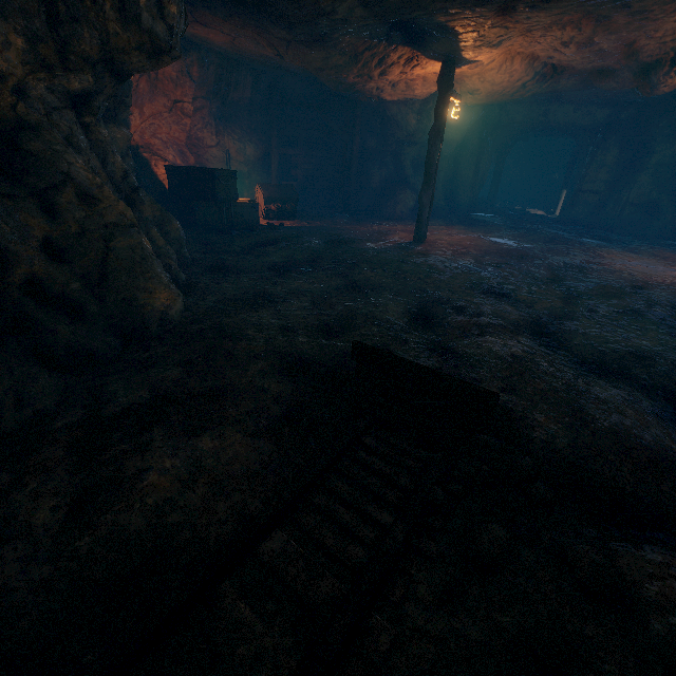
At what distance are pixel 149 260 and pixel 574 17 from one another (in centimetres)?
1048

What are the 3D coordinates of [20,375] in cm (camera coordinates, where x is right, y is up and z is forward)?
(-296, -35, 315)

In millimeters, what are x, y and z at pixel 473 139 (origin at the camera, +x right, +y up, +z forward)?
(7216, 10529, 17969)

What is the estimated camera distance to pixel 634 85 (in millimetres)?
10297

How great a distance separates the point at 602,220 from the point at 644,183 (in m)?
1.96

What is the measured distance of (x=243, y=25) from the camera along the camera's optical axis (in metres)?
7.68

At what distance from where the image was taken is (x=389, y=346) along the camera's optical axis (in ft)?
13.4

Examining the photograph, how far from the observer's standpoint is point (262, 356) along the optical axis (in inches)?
158

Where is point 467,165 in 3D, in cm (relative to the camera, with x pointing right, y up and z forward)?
(711, 948, 1856)

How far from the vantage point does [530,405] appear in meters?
3.35

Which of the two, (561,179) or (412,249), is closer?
(412,249)

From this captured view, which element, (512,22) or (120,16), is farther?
(512,22)

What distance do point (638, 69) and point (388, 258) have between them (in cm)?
916

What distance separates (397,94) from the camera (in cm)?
1205

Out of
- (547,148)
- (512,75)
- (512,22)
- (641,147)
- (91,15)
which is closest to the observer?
(91,15)

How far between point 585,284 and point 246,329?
754 centimetres

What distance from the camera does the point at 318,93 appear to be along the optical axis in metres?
14.2

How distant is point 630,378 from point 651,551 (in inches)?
107

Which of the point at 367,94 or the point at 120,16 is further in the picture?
the point at 367,94

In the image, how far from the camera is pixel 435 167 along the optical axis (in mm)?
10133

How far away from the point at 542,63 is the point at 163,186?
42.1 feet

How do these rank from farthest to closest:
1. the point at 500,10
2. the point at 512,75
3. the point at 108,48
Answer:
the point at 512,75, the point at 500,10, the point at 108,48

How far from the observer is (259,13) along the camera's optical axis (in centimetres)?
682
